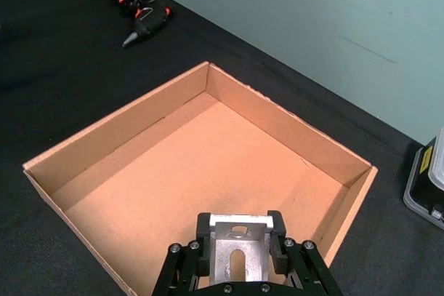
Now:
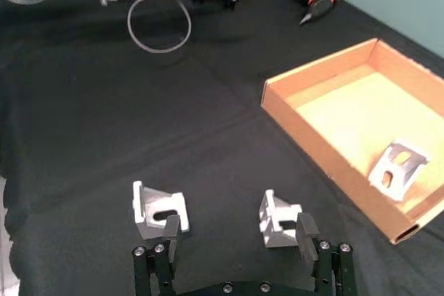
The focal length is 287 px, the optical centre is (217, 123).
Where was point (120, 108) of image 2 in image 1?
out of view
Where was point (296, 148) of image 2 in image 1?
[88, 267]
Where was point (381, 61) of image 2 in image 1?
[220, 88]
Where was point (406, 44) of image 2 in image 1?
[254, 57]
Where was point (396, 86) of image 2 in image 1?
[242, 118]
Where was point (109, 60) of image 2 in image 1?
out of view
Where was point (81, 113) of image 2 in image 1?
out of view
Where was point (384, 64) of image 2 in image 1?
[223, 91]
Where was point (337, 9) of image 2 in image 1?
[176, 20]
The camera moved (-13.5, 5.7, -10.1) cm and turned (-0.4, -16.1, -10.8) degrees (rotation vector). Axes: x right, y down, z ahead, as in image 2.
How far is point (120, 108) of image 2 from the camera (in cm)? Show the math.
Match in image 1: out of view, so can't triangulate
Estimated depth ≈ 34.2 cm
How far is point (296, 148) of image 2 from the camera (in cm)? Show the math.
Match in image 1: (88, 267)
Lens distortion: small
Without the rotation = (88, 267) rotated by (0.4, 16.1, 10.8) degrees = (154, 235)
Shift in x = 154 − 296 = -142 px
Pixels from centre = 154 − 217 = -63 px
Depth = (focal length × move right − pixels from centre × move ahead) ÷ shift = (287 × (-13.5) − (-63) × (-10.1)) ÷ (-142) = (-3874.5 − 636.3) ÷ (-142) = -4510.8 ÷ (-142) = 31.8 cm
